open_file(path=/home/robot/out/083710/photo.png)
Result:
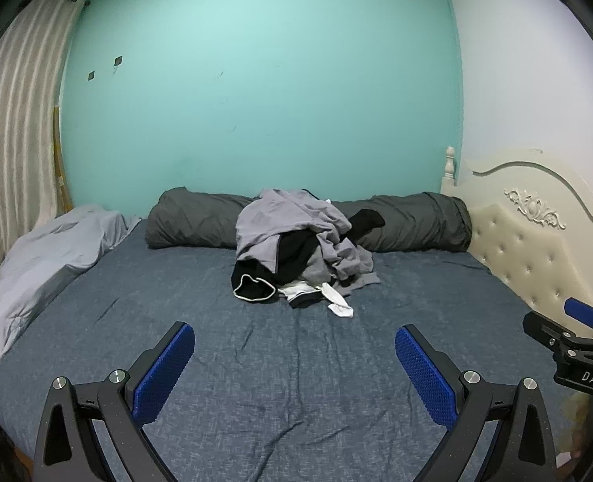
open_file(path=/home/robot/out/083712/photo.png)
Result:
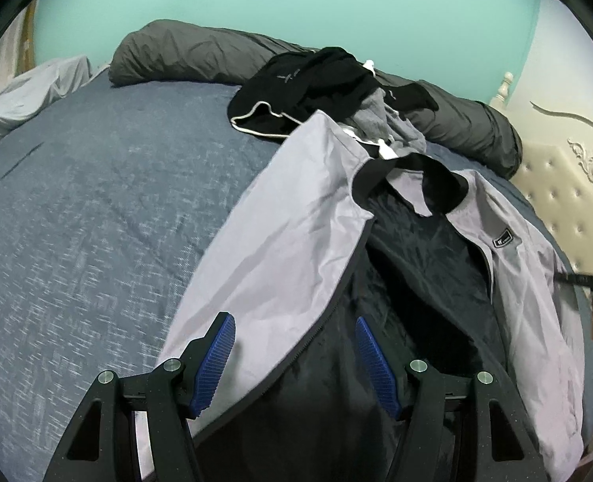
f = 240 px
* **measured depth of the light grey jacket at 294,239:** 7.5 inches
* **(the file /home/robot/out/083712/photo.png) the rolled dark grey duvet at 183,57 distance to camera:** 21.3 inches
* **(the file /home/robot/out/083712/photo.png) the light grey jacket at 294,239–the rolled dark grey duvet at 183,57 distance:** 29.8 inches
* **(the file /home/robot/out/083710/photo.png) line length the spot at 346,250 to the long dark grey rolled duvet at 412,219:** 20.0 inches
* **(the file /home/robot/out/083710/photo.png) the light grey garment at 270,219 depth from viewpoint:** 36.1 inches
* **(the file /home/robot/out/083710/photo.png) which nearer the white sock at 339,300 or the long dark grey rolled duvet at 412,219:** the white sock
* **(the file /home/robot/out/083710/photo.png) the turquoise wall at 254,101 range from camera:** 45.8 inches
